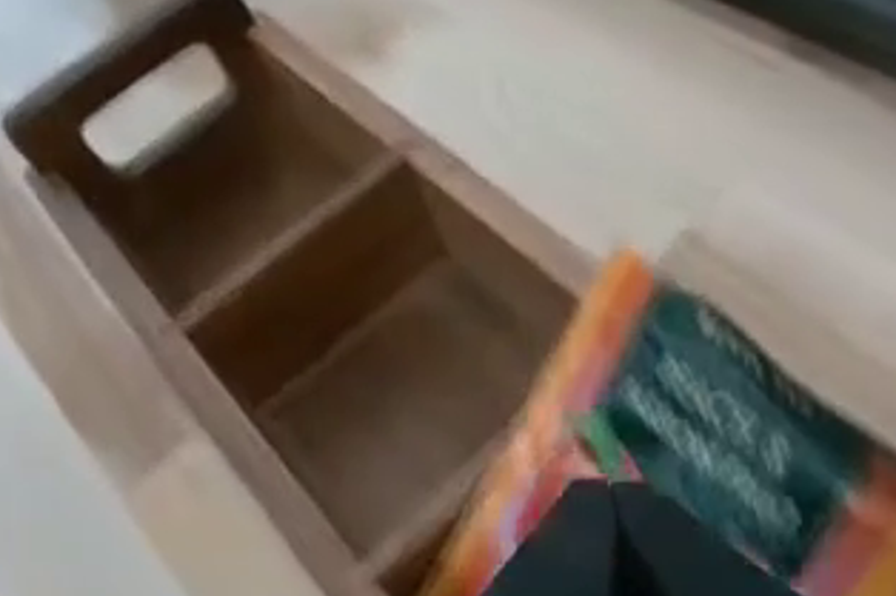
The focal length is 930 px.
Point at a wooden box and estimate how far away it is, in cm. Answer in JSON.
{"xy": [335, 280], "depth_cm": 22.1}
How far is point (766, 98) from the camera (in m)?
0.26
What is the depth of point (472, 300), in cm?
23.2
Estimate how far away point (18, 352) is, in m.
0.28
